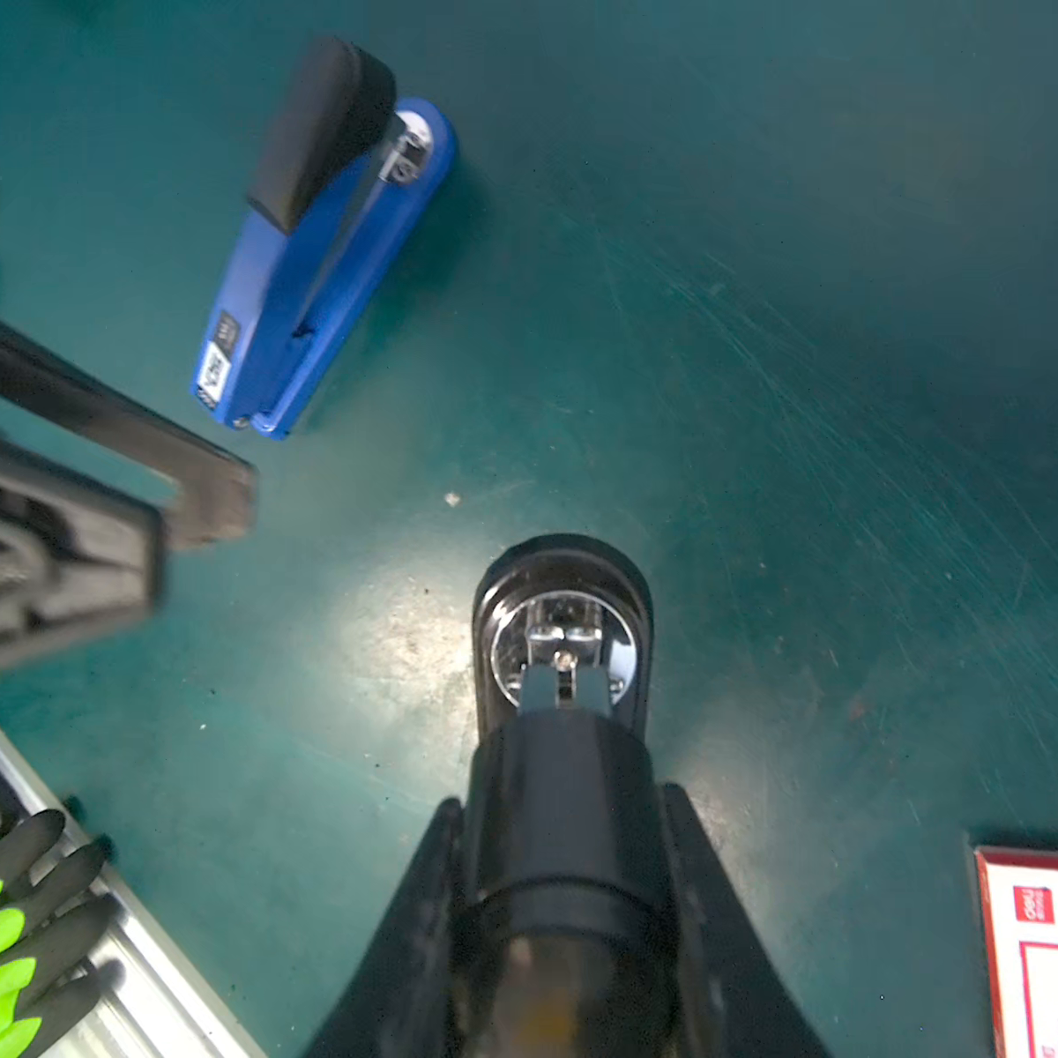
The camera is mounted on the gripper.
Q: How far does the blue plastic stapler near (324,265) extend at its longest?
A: Looks like 14.1 centimetres.
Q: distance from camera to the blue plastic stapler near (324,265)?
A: Depth: 24.0 centimetres.
